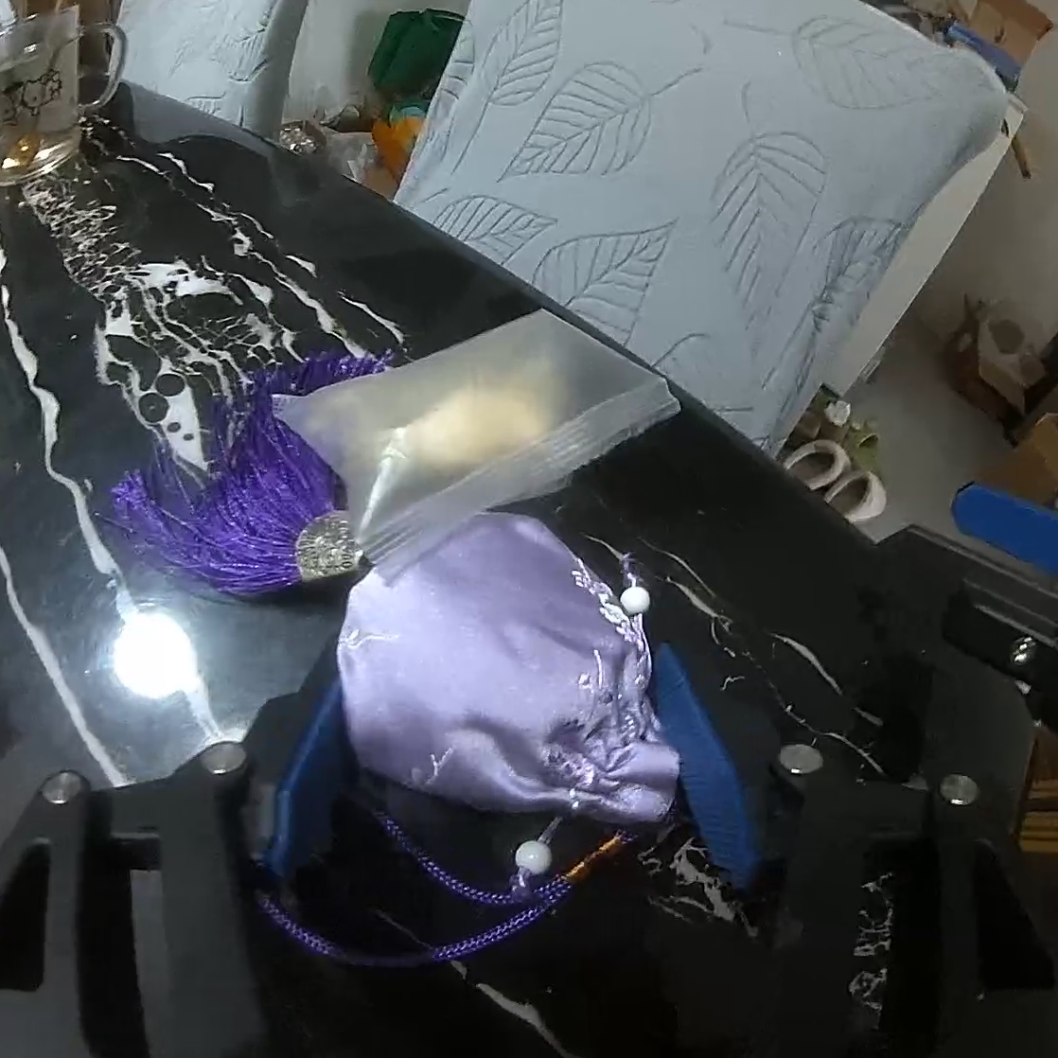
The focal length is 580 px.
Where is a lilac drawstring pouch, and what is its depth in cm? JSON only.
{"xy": [495, 670], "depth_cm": 9.5}
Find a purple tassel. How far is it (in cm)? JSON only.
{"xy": [263, 524], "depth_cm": 14.1}
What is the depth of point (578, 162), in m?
0.39
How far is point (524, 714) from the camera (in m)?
0.09
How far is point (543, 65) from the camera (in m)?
0.38
